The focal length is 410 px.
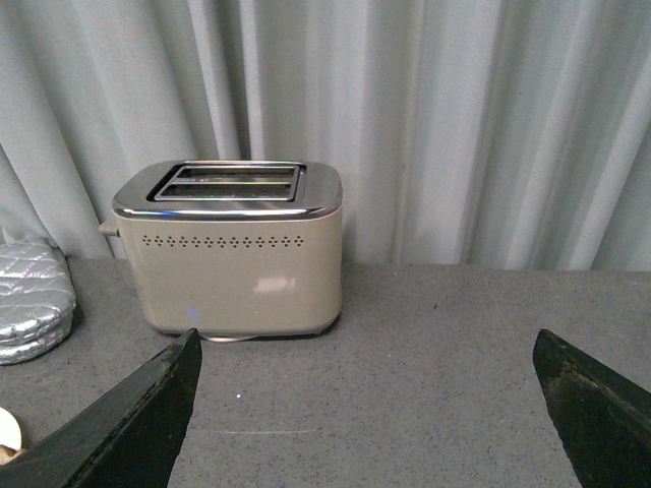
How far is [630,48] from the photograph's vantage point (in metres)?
0.497

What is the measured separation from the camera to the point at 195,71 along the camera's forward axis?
0.547m

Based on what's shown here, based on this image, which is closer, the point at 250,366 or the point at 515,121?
the point at 250,366

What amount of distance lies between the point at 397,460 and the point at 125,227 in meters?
0.354

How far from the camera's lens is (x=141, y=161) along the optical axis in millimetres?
581

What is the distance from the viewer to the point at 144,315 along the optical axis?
1.630 feet

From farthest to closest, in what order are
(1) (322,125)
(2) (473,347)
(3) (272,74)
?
(1) (322,125) > (3) (272,74) > (2) (473,347)

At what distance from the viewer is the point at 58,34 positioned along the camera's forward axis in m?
0.531

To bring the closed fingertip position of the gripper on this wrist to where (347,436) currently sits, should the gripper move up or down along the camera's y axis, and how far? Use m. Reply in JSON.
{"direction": "down", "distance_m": 0.159}

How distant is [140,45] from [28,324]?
0.364 metres

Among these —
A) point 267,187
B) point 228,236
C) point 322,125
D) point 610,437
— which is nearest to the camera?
point 610,437

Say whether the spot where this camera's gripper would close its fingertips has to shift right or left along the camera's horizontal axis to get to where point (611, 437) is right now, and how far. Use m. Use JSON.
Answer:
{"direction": "right", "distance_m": 0.046}

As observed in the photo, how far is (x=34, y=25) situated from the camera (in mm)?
523

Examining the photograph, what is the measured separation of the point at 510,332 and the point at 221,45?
0.527 meters

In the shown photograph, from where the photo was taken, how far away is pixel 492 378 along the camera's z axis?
17.73 inches

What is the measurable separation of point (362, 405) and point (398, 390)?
0.144 feet

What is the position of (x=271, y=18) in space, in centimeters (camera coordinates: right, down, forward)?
(-7.1, -29.7, 51.8)

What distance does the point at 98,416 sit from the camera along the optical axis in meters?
0.069

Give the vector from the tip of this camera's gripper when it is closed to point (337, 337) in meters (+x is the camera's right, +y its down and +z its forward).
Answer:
(0.006, 0.088, 0.408)

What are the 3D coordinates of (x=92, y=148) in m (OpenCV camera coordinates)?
(-0.357, -0.153, 0.612)

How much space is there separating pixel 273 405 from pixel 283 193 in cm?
22.5

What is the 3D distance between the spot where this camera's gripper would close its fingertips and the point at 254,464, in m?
0.324

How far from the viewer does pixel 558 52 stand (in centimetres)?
50.1

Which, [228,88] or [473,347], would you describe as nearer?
[473,347]

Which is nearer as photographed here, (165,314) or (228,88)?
(165,314)

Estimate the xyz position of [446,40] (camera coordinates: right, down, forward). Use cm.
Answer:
(15.4, -26.8, 51.5)

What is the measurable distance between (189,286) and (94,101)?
33.0cm
